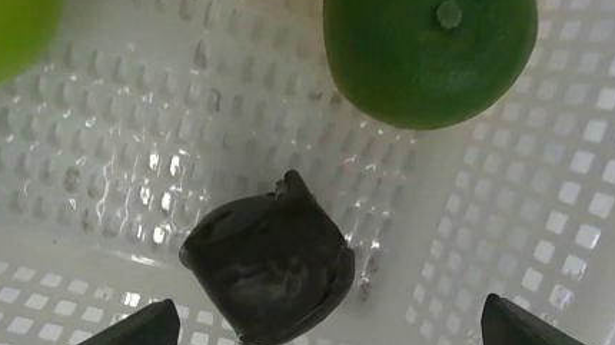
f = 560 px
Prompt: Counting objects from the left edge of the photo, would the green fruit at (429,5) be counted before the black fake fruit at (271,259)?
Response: no

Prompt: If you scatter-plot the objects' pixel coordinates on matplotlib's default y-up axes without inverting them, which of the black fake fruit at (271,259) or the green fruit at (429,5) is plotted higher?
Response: the black fake fruit

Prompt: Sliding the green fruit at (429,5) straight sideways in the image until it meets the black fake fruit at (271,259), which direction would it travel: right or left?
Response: left

